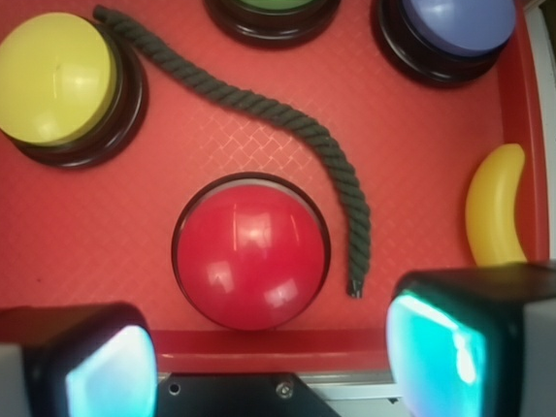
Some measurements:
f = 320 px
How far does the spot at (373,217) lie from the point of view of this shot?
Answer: 0.184 m
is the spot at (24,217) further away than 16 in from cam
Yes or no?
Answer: no
